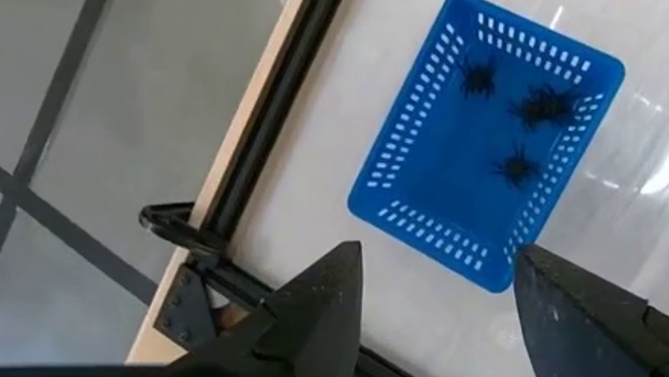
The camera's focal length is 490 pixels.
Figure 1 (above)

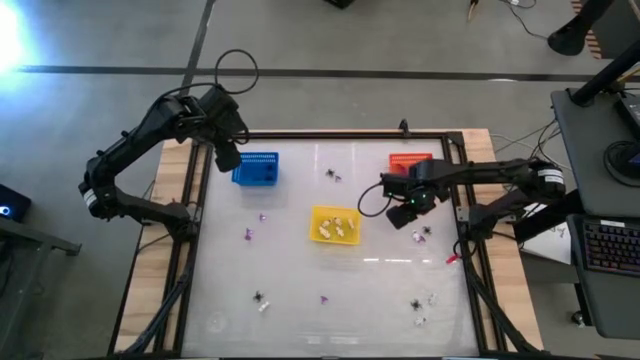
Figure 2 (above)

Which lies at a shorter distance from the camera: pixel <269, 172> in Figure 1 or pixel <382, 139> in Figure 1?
Pixel <382, 139> in Figure 1, by the look of it.
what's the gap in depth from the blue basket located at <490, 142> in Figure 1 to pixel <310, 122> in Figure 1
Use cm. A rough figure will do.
Pixel <310, 122> in Figure 1 is farther by 6cm.
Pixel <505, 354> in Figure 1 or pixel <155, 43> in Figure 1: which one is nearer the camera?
The nearer one is pixel <505, 354> in Figure 1.
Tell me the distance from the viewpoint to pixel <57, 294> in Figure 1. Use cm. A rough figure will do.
Maybe 164cm.
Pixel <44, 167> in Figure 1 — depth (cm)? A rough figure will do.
About 163cm.
